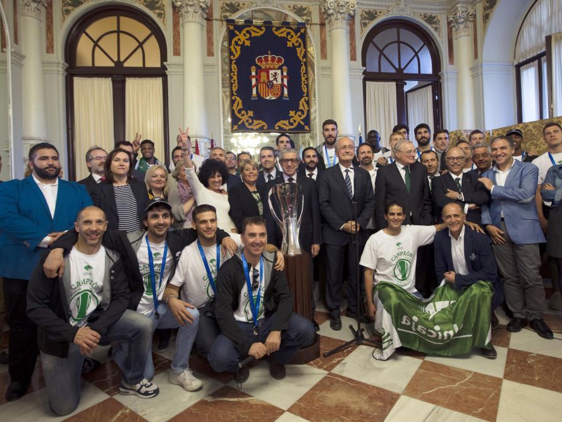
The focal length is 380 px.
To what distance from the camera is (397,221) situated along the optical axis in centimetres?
251

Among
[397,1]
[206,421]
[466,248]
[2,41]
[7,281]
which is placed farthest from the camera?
[397,1]

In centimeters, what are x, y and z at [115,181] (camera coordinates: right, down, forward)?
(-111, -19, 253)

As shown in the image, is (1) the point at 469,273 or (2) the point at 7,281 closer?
(2) the point at 7,281

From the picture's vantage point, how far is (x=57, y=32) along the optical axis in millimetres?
6437

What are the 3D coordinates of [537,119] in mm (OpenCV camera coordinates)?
(4775, -1704, 6956)

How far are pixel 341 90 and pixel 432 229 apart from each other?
15.6 feet

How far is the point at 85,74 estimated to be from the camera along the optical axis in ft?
22.2

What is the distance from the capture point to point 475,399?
1.82 m

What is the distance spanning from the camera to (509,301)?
271cm

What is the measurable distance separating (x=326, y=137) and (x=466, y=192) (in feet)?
5.22

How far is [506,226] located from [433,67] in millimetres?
6152

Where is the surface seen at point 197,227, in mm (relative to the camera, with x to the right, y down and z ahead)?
(-479, 95, 2171)

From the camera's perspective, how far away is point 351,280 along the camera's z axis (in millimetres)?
3002

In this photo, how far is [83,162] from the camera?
6.81m

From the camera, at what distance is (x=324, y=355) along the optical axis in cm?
234

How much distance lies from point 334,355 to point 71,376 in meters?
1.46

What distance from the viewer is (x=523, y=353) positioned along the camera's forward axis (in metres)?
2.29

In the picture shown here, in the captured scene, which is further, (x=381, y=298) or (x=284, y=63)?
(x=284, y=63)

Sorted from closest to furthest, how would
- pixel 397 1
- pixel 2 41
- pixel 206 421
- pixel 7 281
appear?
pixel 206 421 → pixel 7 281 → pixel 2 41 → pixel 397 1

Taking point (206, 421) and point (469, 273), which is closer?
point (206, 421)

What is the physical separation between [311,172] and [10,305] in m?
2.40

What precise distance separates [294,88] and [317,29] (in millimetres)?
1204
